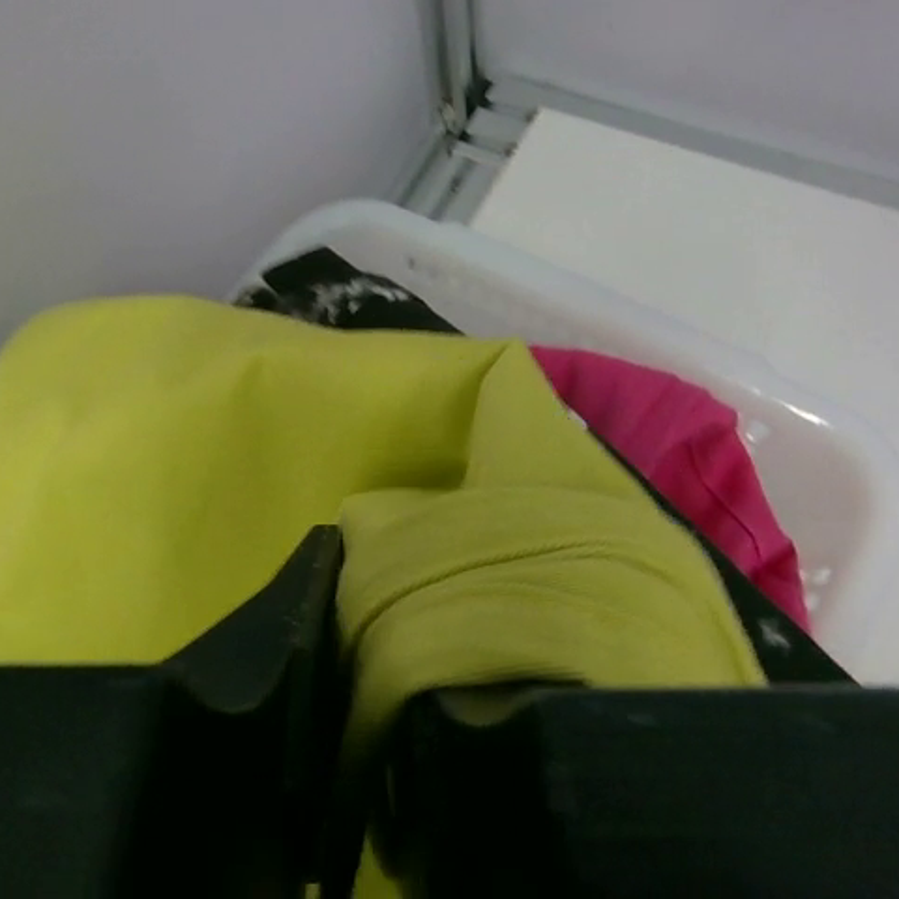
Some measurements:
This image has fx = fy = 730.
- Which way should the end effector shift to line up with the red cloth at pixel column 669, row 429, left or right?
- From what I can see, right.
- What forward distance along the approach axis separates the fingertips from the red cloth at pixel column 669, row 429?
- 0.082 meters from the fingertips.
